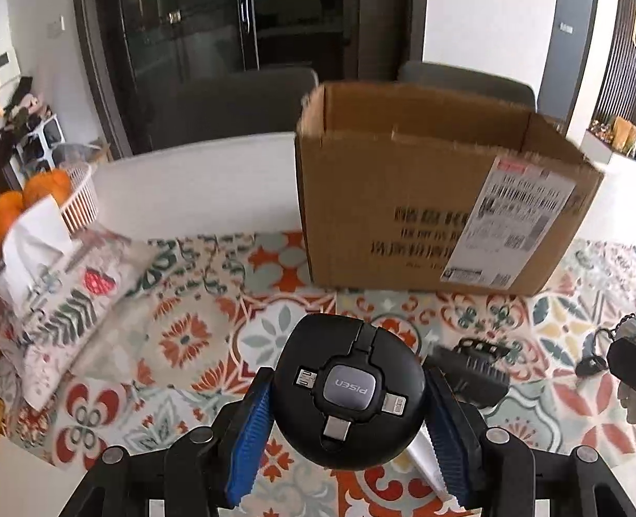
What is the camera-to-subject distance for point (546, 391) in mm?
203

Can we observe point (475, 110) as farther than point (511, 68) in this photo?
No

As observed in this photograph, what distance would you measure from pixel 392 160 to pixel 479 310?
17.0 cm

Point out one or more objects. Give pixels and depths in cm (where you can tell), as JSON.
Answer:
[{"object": "round black cable adapter hub", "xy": [350, 393]}, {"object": "patterned tissue pouch", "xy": [66, 305]}, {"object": "open cardboard box", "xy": [436, 201], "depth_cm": 21.2}]

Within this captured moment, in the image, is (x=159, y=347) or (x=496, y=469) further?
(x=159, y=347)

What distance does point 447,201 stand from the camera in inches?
8.31

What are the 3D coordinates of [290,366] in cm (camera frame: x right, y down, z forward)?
(-0.9, 3.5, 10.1)

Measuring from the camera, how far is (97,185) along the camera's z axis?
21.39 inches

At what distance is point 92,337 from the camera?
0.278m

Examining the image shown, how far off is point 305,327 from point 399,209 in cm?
14.2

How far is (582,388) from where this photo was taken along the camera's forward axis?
0.646 feet

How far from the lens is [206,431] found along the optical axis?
0.245 ft

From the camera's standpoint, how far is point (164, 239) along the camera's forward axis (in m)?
0.380

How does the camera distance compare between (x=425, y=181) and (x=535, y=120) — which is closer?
(x=425, y=181)

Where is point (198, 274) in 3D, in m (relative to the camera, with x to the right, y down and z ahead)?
(-0.131, 0.015, 0.331)

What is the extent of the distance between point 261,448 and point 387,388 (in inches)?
1.76

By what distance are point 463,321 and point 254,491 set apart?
8.91 inches

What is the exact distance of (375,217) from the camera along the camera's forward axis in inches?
9.10
